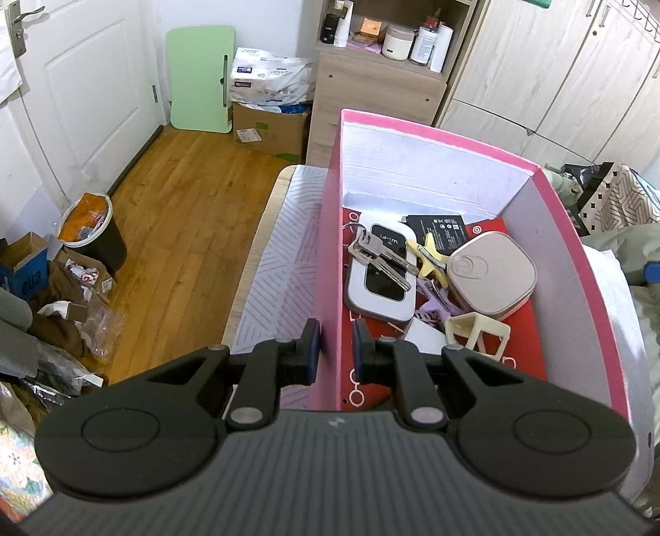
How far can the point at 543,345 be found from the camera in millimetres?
221

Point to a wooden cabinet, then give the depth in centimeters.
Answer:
[380, 95], 100.2 centimeters

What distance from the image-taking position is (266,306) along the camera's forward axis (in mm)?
228

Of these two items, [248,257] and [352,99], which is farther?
[352,99]

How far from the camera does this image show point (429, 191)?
294 millimetres

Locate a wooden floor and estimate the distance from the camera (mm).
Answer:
[182,215], 1155 mm

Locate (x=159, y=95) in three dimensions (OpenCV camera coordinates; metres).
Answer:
(-0.953, -0.869, 1.305)

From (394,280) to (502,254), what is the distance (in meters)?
0.10

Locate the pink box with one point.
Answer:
(328,264)

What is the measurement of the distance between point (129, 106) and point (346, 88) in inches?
40.77

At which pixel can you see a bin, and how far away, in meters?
(89, 231), 0.751 meters

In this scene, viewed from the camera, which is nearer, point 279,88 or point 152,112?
point 279,88

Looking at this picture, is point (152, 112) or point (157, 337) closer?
point (157, 337)

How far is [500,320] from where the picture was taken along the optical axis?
0.23 metres

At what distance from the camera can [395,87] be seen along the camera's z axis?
38.03 inches

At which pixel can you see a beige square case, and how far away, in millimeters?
[491, 274], 240 millimeters

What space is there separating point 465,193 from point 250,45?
1383 millimetres

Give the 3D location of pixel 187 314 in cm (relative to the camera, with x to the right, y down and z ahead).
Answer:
(-49.8, 19.9, 93.9)

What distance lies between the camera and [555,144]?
0.97m

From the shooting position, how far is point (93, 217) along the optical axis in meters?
0.76

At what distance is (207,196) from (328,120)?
602 mm

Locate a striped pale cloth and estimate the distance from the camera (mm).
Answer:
(289, 256), 257 mm

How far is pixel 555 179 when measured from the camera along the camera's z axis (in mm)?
1000
